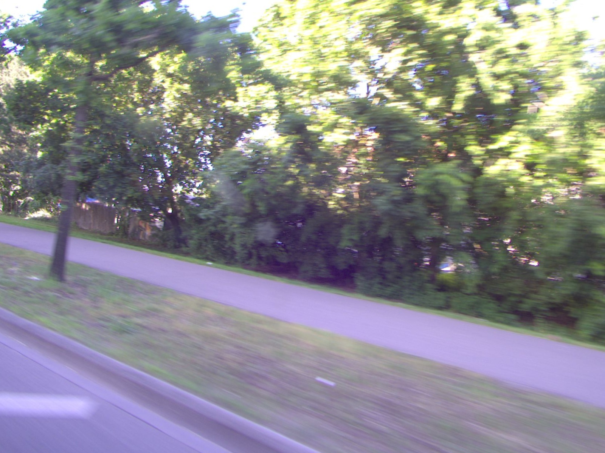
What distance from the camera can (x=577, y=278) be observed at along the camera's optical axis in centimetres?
881

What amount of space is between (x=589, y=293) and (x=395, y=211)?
202 inches

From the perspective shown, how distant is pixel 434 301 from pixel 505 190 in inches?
149

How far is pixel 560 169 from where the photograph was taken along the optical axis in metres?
8.14

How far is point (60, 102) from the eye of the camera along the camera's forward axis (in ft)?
48.6

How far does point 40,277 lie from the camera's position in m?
6.67

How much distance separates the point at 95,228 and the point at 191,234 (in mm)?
14366

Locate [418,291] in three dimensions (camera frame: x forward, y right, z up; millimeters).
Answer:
(11786, 3692, -2011)

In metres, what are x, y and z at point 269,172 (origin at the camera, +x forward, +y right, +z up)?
(11.06, -0.96, 1.52)

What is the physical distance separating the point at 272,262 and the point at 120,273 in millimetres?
10099

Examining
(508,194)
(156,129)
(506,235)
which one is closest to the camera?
(506,235)

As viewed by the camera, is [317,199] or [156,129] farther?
[156,129]

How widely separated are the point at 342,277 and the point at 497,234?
688 cm

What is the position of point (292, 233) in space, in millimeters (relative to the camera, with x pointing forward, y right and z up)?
(14172, -375, -279)

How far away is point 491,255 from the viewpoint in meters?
10.1

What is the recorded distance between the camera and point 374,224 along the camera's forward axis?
12578mm

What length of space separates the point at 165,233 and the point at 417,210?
1609cm

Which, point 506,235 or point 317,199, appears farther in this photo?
point 317,199

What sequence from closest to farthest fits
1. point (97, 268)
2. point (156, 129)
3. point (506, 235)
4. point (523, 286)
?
point (97, 268), point (506, 235), point (523, 286), point (156, 129)

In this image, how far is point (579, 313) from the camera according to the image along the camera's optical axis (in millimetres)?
9289

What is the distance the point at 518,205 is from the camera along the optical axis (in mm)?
9380

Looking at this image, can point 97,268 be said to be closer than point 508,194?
Yes

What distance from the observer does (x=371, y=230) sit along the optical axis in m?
12.5
